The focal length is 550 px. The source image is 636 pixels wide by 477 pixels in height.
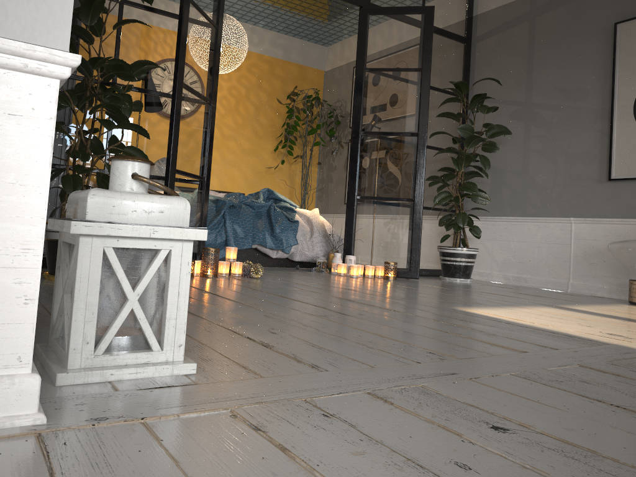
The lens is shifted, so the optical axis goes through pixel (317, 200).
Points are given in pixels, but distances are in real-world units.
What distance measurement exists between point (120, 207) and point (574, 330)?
6.36 ft

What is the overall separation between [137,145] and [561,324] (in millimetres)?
2792

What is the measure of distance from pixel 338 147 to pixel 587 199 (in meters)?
3.58

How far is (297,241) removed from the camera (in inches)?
189

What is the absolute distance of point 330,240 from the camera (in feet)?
16.5

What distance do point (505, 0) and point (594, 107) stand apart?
4.89 ft

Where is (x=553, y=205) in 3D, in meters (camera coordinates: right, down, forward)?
(1.98, 0.04, 4.61)

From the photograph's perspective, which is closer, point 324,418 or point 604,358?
point 324,418

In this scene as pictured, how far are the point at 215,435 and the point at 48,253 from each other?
227 centimetres

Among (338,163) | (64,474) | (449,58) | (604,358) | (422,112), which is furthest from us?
(338,163)

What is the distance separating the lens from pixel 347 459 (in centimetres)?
81

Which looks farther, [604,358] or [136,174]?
[604,358]

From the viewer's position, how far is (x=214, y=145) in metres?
6.85

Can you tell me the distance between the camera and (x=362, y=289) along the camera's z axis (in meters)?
3.43

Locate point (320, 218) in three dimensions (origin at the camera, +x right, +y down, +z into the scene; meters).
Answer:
(0.02, 0.16, 5.17)

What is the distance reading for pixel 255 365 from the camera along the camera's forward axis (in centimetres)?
134

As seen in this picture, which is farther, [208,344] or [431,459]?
[208,344]

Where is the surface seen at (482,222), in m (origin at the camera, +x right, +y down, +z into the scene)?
(1.56, 0.21, 5.21)

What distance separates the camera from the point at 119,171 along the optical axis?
1240mm

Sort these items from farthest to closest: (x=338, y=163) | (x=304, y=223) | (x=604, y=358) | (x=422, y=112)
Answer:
(x=338, y=163), (x=304, y=223), (x=422, y=112), (x=604, y=358)

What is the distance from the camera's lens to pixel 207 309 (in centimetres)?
217

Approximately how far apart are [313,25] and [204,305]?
5495 millimetres

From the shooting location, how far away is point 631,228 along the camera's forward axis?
4.06m
